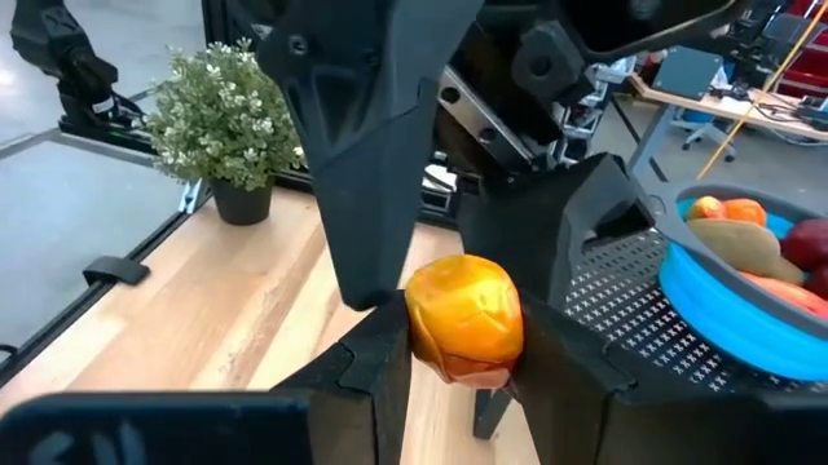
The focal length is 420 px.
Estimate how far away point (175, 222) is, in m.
0.539
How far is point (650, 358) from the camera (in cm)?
31.4
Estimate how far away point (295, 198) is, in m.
0.627
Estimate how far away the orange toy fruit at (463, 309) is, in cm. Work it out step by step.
Actual span: about 3.0 cm
Edges: (456, 255), (475, 388)
Apparent span = sqrt((475 - 456)^2 + (388 - 255)^2) = 134 px
Distance = focal length * actual span / apparent span = 420 * 3.0 / 134 = 9.4 cm
